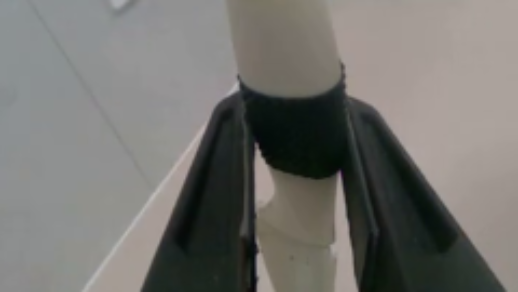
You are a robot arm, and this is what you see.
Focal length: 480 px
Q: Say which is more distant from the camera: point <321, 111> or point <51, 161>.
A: Point <51, 161> is farther.
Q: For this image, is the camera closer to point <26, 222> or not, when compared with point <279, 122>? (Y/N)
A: N.
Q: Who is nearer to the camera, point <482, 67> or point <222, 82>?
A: Going with point <482, 67>.
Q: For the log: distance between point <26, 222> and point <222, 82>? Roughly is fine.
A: Around 45 centimetres, point to point.
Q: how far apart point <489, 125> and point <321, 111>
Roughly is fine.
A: Best guess: 65 centimetres.
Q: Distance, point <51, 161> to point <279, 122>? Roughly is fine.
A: approx 58 centimetres
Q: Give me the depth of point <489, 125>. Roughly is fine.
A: Around 66 centimetres.
